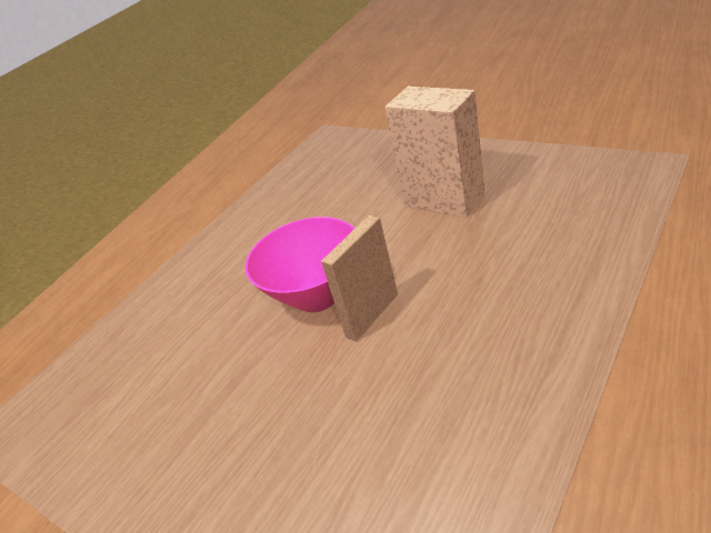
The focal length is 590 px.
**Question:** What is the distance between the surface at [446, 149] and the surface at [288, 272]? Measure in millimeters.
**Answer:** 176 millimetres

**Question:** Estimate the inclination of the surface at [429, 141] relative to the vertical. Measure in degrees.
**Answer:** 0 degrees

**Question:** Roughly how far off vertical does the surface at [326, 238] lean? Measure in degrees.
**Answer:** 28 degrees

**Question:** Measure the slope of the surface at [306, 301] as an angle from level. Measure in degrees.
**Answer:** 60 degrees

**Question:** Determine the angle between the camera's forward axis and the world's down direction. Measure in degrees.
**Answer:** 52 degrees

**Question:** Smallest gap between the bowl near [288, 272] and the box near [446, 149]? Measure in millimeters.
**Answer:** 95 millimetres

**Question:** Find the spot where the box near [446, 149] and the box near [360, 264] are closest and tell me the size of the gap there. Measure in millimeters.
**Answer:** 114 millimetres

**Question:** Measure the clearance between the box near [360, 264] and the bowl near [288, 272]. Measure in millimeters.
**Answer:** 5 millimetres

